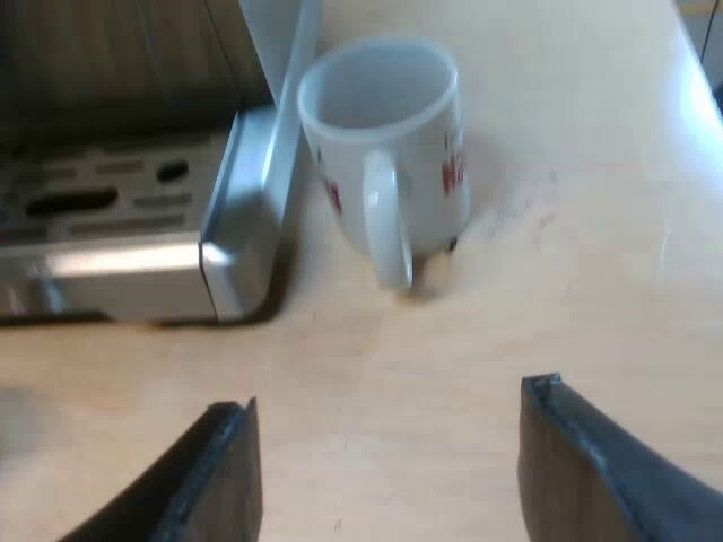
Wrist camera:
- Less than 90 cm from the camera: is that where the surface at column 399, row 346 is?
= Yes
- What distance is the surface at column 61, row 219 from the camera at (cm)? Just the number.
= 38.0
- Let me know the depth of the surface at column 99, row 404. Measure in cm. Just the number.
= 36.7
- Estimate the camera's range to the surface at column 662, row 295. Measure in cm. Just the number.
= 34.8
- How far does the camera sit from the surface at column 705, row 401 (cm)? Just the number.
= 30.9
